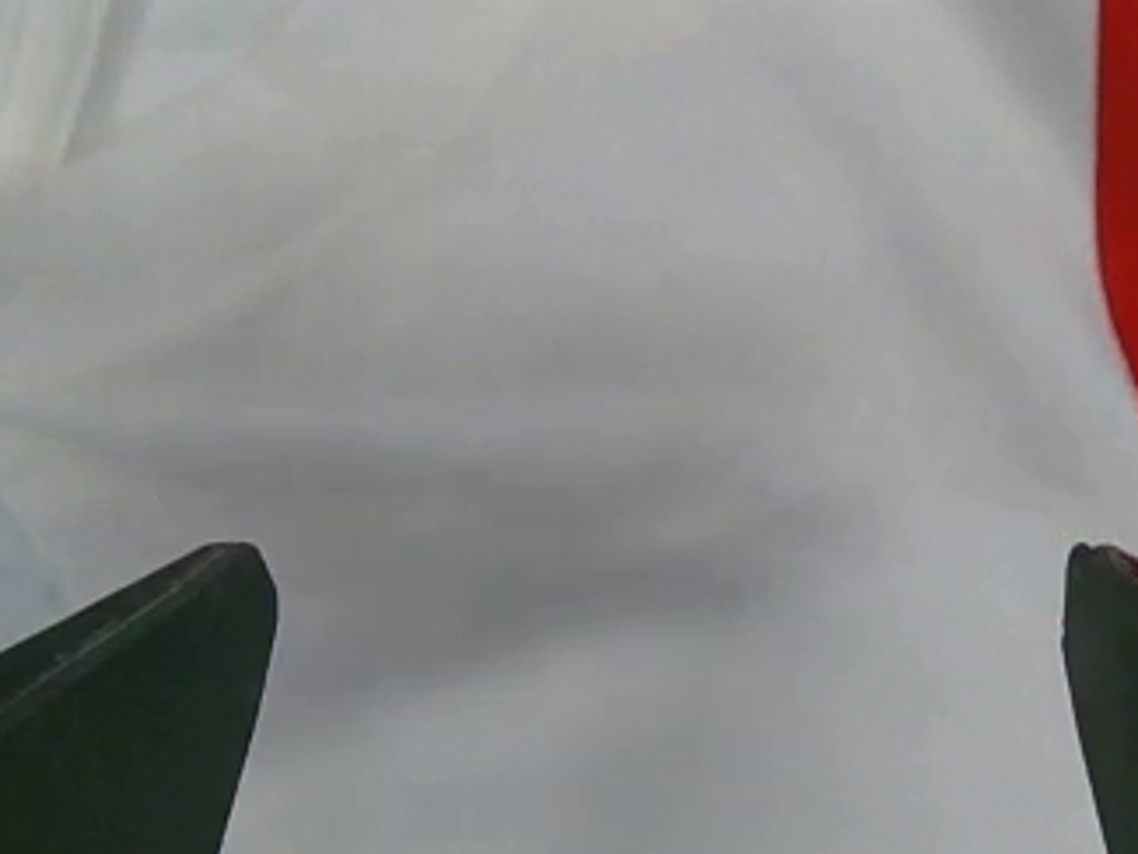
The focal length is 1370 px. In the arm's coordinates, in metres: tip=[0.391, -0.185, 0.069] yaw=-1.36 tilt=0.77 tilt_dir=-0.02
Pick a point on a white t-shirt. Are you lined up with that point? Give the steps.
White t-shirt: at (632, 299)
Spot straight below the gripper: (596, 479)
Gap right in the picture ~ 0.004 m
Gap up in the picture ~ 0.026 m
Picture right, in the arm's axes = (cos(yaw), sin(yaw)) = (cos(-1.36), sin(-1.36)) = (0.209, -0.978)
Picture up, in the arm's axes = (-sin(yaw), cos(yaw)) = (0.978, 0.209)
Move = gap right * picture right + gap up * picture up = 0.004 * (0.209, -0.978) + 0.026 * (0.978, 0.209) = (0.026, 0.002) m
Target = tip + move = (0.391, -0.185) + (0.026, 0.002) = (0.417, -0.183) m
Length of the move = sqrt(0.026**2 + 0.002**2) = 0.026 m
Lined up (within 0.02 m)? 0.026 >= 0.02, so no
